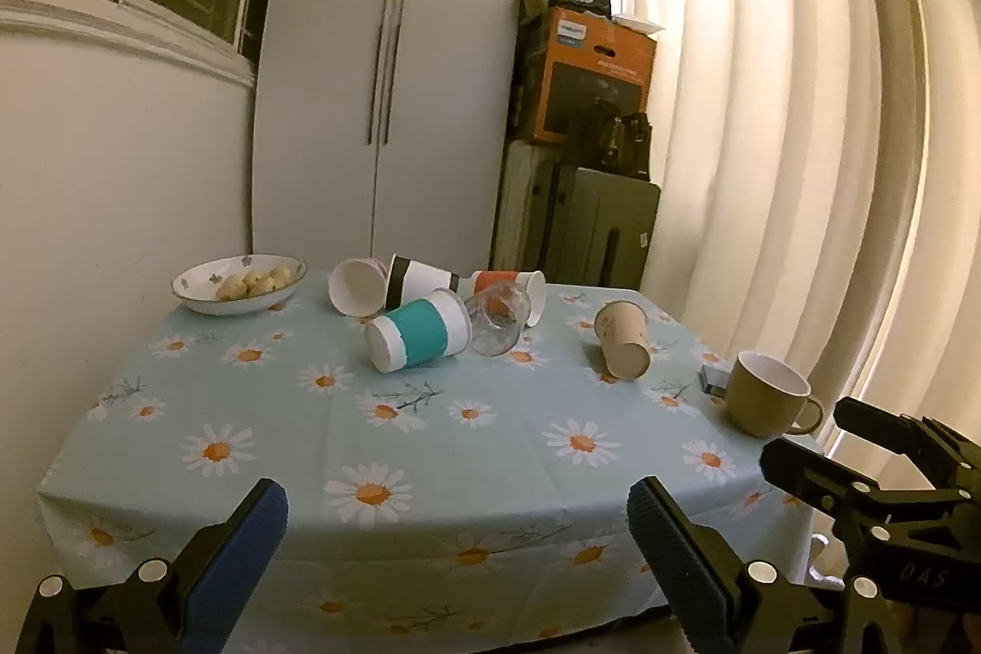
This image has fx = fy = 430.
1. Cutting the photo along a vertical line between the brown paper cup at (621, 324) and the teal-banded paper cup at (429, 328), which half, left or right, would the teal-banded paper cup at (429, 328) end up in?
Left
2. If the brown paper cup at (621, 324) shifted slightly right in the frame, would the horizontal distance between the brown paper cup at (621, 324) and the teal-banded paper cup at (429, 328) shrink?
No
